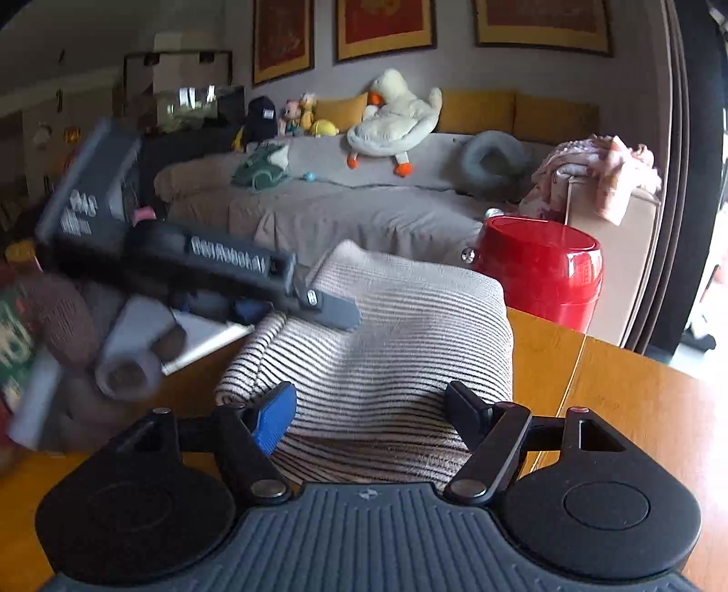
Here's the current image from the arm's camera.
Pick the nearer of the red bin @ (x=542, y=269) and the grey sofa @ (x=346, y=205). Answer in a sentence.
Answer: I'd say the red bin.
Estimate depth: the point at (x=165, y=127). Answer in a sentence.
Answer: It's about 2.05 metres away.
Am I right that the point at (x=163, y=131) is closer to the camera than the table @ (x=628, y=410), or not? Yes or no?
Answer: no
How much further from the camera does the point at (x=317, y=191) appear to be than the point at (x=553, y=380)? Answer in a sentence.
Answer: The gap is 1.25 metres.
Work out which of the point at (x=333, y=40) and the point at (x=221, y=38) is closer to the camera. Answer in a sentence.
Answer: Pretty sure it's the point at (x=333, y=40).
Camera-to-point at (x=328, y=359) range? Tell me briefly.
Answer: About 0.18 metres from the camera.
